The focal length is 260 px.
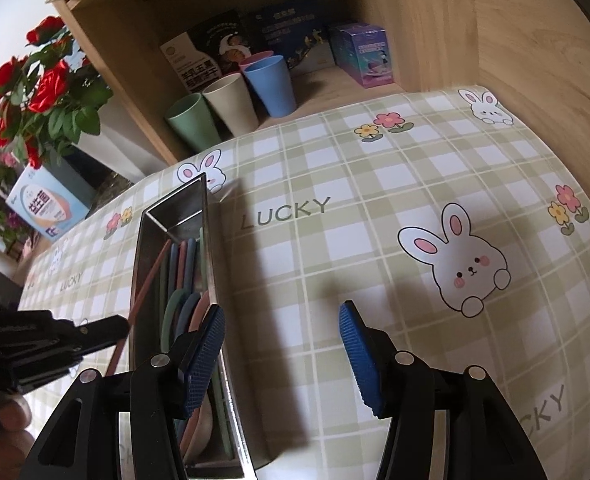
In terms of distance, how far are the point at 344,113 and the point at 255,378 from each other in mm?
342

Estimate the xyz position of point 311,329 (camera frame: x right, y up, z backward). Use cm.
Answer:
(1.2, -6.4, -17.7)

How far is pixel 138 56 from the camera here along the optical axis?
0.288 metres

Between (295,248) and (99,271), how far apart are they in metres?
0.313

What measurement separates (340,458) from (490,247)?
19.1 cm

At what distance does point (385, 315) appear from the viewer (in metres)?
0.167

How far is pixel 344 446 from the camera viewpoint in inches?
4.77

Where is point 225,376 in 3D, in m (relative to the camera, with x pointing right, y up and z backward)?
(-0.041, -0.081, -0.134)

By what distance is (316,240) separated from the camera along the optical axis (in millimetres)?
221

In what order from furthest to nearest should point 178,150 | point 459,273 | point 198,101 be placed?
point 178,150
point 198,101
point 459,273

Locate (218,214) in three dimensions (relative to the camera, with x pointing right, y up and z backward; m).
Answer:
(-0.082, 0.028, -0.267)

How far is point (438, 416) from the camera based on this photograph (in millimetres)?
116

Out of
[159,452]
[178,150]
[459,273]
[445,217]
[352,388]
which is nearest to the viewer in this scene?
[159,452]

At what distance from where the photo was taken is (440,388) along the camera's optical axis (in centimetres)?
6.5

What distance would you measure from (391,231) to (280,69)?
32.2cm

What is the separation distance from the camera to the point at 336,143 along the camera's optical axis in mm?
295

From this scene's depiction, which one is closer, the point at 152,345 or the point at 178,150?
the point at 152,345

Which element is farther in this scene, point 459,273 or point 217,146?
point 217,146

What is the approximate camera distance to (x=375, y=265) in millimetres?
191

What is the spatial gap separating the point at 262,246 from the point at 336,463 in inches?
7.44

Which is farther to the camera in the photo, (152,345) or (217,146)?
(217,146)

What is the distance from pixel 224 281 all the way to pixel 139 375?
0.464ft

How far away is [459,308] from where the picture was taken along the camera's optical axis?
151mm
